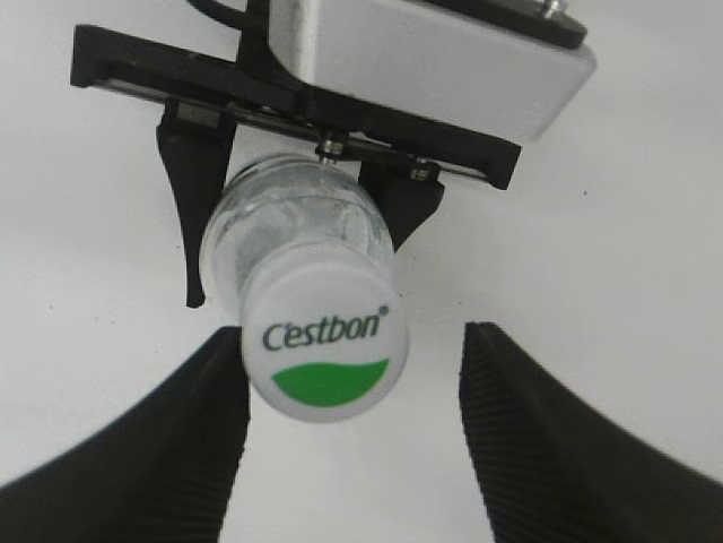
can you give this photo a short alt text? a clear bottle with a white and green cestbon cap sits by a black and grey mechanism on a pale surface.
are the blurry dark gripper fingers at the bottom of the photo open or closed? they're open, with a clear gap between them.
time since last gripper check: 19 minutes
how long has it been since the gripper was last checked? 19 minutes
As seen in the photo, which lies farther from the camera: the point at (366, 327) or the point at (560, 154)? point at (560, 154)
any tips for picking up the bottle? grip it gently, don't squash it
